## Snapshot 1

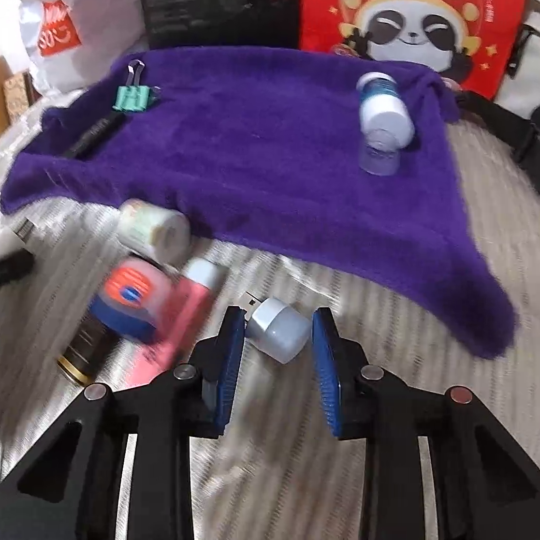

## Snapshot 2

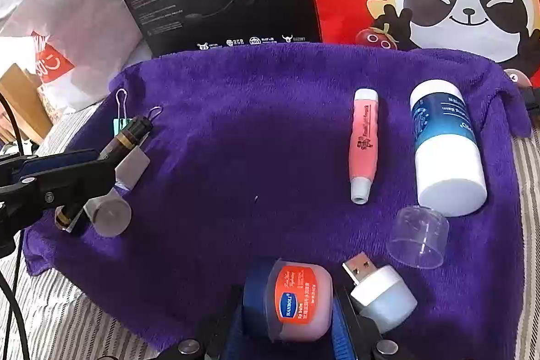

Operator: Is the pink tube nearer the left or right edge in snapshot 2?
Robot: right
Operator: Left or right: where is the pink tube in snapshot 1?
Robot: left
